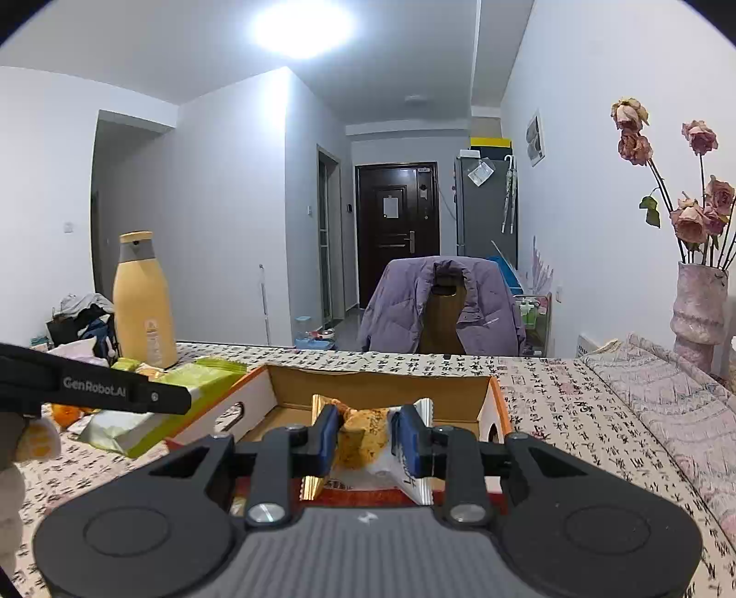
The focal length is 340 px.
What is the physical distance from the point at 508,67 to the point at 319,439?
326.6 cm

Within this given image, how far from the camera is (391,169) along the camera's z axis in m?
4.46

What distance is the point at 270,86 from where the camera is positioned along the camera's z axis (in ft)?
8.03

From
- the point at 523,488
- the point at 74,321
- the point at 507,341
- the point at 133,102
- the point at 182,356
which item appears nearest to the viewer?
the point at 523,488

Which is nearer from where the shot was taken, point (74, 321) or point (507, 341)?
point (507, 341)

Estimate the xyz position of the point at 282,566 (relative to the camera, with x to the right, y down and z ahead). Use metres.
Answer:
(-0.013, 0.036, 0.042)

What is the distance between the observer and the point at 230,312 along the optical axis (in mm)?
3038

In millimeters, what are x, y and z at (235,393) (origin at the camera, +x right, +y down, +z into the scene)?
(-172, 79, 412)

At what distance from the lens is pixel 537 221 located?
2.14m

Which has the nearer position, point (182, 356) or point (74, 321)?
point (182, 356)

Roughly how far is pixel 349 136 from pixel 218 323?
315.9 centimetres

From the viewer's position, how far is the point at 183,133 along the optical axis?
2.69 m

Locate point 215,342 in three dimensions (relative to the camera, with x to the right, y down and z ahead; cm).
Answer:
(-151.7, 10.4, 314.6)

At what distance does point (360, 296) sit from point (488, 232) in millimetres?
2489

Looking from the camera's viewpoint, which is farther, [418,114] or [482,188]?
[418,114]

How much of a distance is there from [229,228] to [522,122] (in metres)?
2.68

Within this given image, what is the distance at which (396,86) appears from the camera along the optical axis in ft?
9.85

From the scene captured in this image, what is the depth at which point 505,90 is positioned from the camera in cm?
251.0

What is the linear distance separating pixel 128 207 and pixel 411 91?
3.46 meters

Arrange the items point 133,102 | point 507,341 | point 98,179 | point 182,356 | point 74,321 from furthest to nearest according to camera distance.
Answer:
point 98,179, point 133,102, point 74,321, point 507,341, point 182,356

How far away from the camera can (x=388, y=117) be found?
3.89 metres

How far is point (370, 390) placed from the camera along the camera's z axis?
46.7cm

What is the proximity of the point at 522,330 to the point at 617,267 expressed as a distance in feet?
1.50
